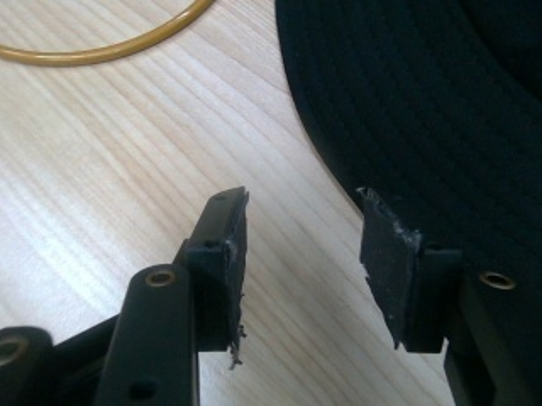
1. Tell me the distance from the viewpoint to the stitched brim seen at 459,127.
About 5.4 inches
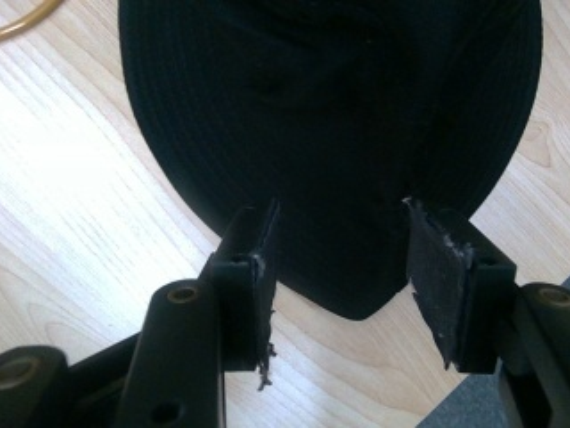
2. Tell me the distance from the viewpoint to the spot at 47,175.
About 9.0 inches
